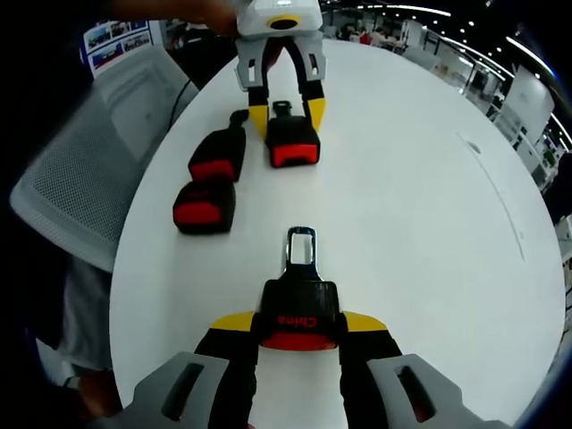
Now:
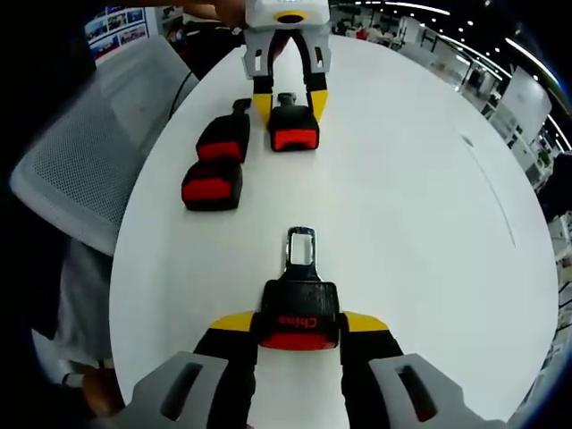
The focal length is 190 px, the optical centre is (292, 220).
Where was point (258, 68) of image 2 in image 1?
[252, 79]
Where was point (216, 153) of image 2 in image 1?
[209, 172]
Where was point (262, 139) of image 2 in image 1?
[260, 154]
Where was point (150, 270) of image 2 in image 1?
[147, 291]
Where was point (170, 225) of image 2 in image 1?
[165, 247]
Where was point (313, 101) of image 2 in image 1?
[310, 110]
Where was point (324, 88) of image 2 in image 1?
[321, 96]
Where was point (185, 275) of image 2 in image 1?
[180, 299]
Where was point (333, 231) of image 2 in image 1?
[333, 254]
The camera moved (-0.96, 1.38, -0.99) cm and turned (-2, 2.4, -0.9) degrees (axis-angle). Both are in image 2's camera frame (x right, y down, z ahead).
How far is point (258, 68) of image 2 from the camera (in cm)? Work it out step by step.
Match in image 1: (252, 79)
Lens distortion: too large to triangulate
Estimated depth ≈ 16.5 cm
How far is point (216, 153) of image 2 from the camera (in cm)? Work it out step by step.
Match in image 1: (209, 172)
Lens distortion: too large to triangulate
Estimated depth ≈ 17.0 cm
